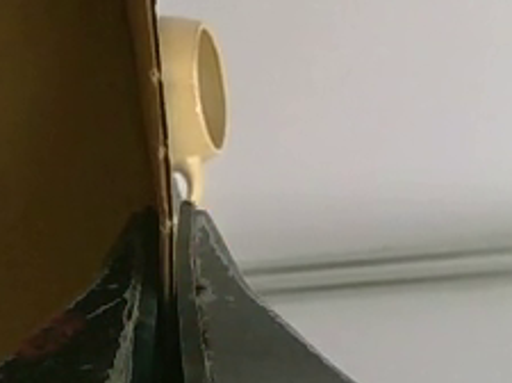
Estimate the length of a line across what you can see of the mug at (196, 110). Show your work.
True size ≈ 10.1 cm
Opposite edges: (188, 19), (202, 178)
Size in pixels = √((202 − 188)² + (178 − 19)²) = 160 px
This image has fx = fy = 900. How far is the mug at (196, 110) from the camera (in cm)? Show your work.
Distance = focal length × true size / size in pixels = 900 × 10.1 / 160 = 56.8 cm
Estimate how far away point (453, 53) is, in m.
0.713
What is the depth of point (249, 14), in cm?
71.2
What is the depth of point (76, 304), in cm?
10.0
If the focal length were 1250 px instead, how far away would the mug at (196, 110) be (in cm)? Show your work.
Distance = focal length × true size / size in pixels = 1250 × 10.1 / 160 = 78.9 cm
